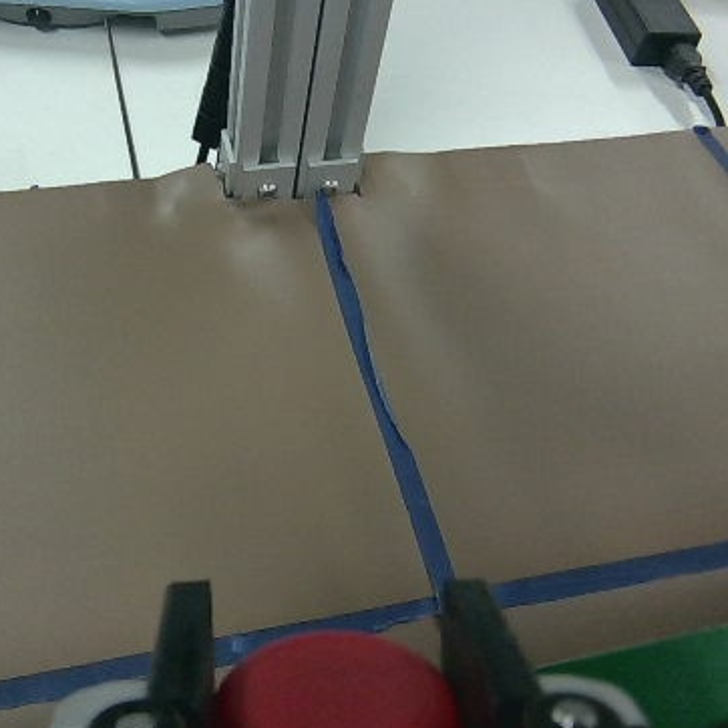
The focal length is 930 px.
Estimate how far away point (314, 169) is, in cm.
44.6
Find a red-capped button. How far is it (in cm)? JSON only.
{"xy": [324, 706], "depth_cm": 13.6}
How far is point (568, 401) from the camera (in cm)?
40.0
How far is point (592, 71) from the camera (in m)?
0.66
